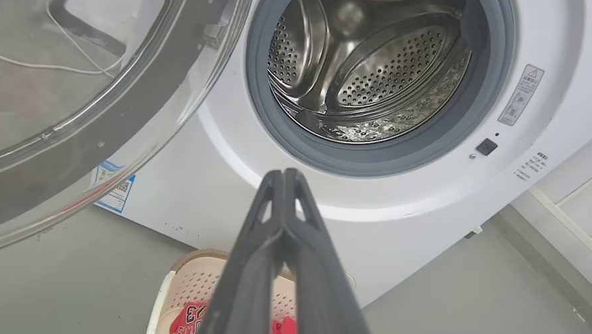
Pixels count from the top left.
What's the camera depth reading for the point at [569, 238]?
The point at [569, 238] sits about 1623 millimetres away.
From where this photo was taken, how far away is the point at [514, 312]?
1153 millimetres.
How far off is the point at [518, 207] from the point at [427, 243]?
Looks like 1465 millimetres.
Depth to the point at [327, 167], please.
I'd say 525 millimetres.
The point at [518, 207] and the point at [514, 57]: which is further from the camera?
It would be the point at [518, 207].
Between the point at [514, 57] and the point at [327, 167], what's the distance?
Looks like 289 millimetres.
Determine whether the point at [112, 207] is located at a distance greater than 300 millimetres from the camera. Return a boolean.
true
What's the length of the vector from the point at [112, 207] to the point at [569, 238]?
~2005 millimetres
